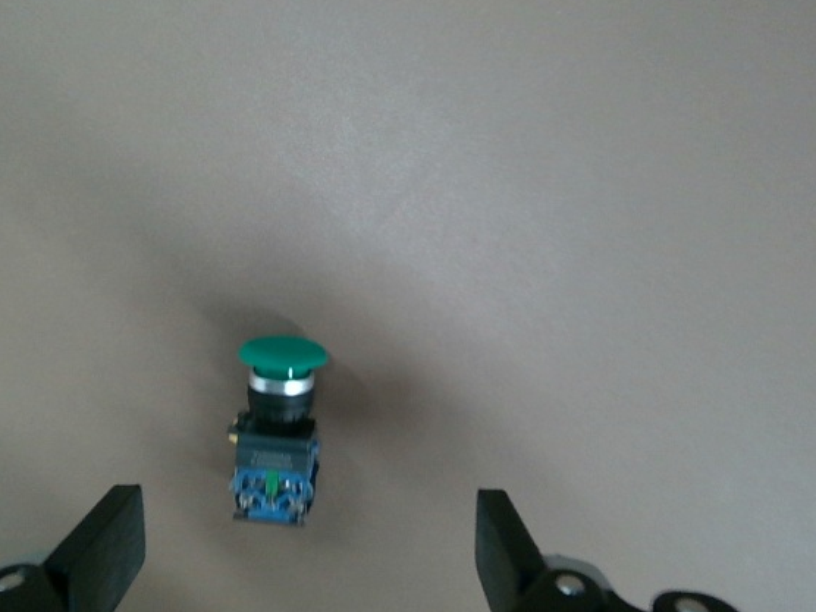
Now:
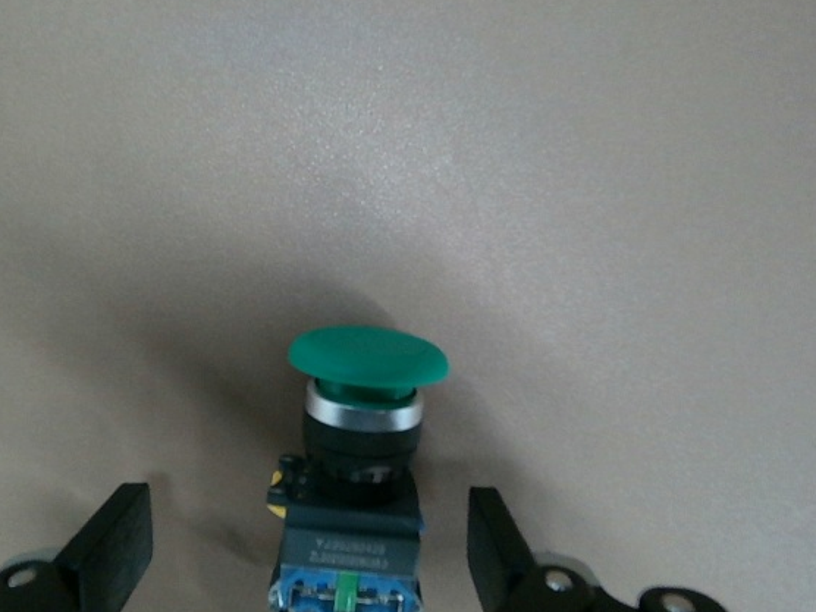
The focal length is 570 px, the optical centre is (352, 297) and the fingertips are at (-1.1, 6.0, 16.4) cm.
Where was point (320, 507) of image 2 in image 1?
[257, 435]
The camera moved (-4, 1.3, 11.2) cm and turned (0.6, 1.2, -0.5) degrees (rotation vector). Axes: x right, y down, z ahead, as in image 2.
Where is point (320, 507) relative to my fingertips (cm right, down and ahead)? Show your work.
In image 1: (257, 435)
Lens distortion: small
With the camera's turn undone = (257, 435) rotated by (-0.6, -1.2, 0.5) degrees = (243, 441)
Disparity in x = 243 - 320 = -77 px
Pixels from centre = 243 - 352 = -109 px
Depth = (focal length · move right - pixels from centre · move ahead) / disparity = (570 · (-4) - (-109) · 11.2) / (-77) = (-2280 - (-1220.8)) / (-77) = -1059.2 / (-77) = 13.8 cm
Right of the camera = (x - centre x) · depth / focal length = (320 - 352) · 13.8 / 570 = -0.8 cm
Down from the camera = (y - centre y) · depth / focal length = (507 - 297) · 13.8 / 570 = 5.1 cm
From the fingertips = (right, down, depth) - fingertips = (-0.8, 5.1, 13.8) - (-1.1, 6.0, 16.4) = (0.3, -0.9, -2.6) cm
Would the fingertips close on that exact spot? maybe
